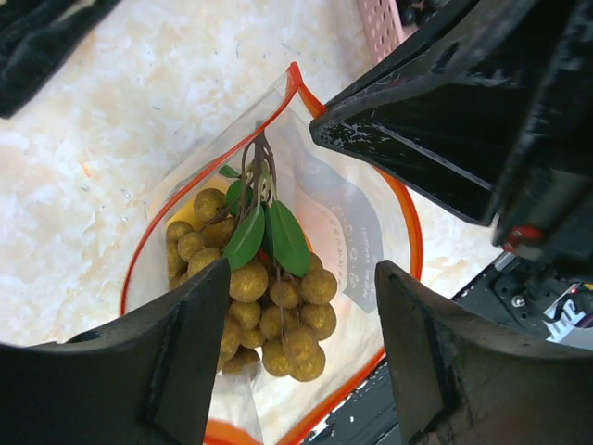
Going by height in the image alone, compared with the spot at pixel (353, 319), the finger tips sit higher.
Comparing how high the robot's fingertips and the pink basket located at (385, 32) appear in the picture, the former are lower.
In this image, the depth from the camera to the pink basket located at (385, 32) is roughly 345 mm.
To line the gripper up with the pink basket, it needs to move 78 mm right.
